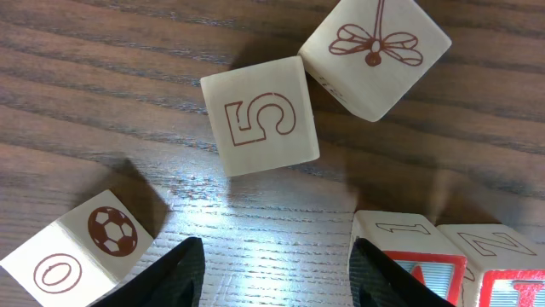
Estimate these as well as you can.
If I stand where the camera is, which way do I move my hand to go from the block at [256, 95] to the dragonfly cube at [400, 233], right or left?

right

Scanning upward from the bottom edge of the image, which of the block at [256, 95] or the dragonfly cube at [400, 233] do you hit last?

the block

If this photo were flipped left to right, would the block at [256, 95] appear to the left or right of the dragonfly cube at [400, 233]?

right

